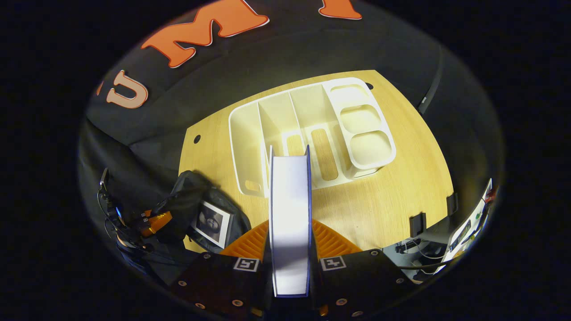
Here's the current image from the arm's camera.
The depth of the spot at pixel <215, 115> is 0.64 metres.
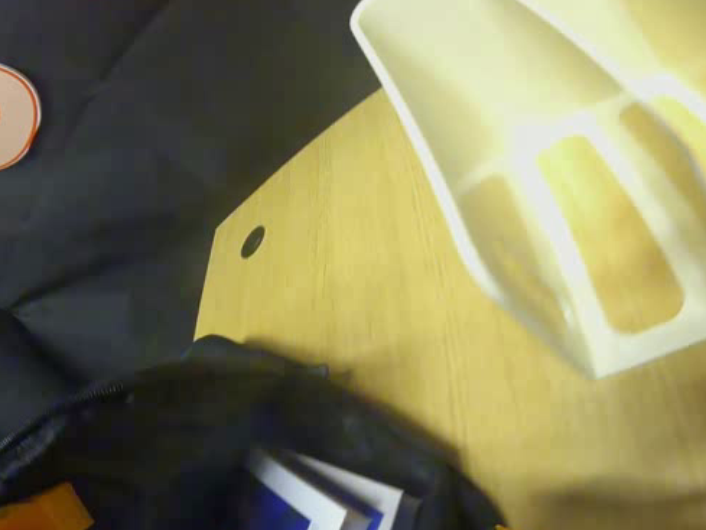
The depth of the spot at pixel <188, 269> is 0.87 metres.
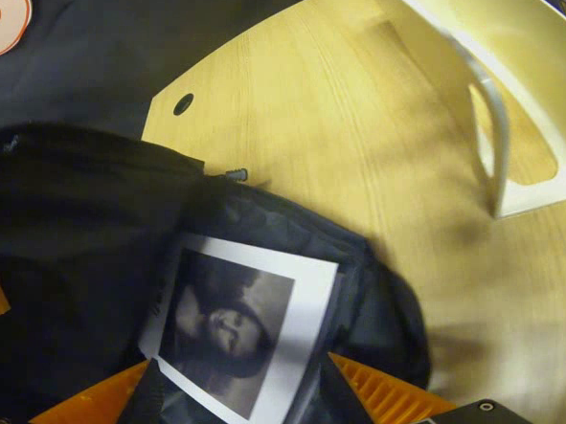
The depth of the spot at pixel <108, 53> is 0.48 metres.
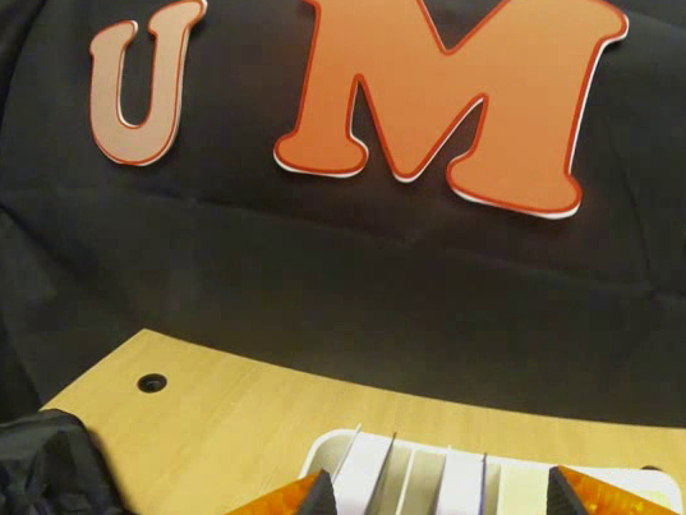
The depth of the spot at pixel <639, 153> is 0.35 metres.
